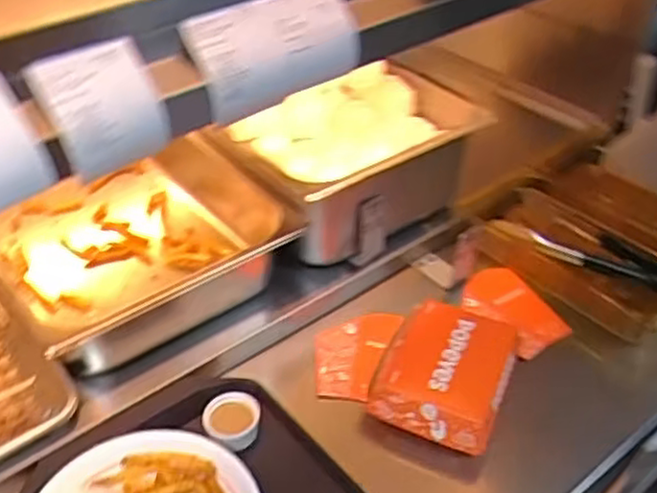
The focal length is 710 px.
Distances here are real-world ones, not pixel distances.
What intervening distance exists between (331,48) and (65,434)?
0.470m

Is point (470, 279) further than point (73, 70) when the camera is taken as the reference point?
Yes

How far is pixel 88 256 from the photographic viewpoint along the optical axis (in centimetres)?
94.5

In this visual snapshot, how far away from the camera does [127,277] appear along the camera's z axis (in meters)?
0.911

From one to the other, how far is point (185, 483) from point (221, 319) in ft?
0.707

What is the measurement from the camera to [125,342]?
78.3 centimetres

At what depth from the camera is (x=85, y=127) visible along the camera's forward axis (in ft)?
1.712

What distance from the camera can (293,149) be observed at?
36.72 inches

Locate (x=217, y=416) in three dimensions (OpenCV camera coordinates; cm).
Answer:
(-11.9, 18.2, 75.7)

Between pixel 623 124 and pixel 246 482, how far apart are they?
815mm

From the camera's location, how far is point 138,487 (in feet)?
2.313

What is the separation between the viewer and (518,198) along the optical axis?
1.066m

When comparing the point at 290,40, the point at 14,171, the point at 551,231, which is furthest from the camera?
the point at 551,231

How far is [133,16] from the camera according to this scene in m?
0.544

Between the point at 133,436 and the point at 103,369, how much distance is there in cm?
9.3

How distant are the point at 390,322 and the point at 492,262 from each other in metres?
0.175

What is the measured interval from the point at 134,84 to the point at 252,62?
108 millimetres

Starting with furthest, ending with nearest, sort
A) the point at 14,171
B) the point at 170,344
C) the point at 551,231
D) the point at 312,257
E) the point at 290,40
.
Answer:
the point at 551,231
the point at 312,257
the point at 170,344
the point at 290,40
the point at 14,171

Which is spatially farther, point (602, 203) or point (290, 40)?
point (602, 203)

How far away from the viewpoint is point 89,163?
52.8 cm

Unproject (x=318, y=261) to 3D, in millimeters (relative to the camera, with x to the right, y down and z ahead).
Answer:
(-12, 19, 905)

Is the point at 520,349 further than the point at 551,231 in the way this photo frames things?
No

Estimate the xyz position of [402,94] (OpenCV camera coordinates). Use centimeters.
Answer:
(10.8, -22.3, 104.1)
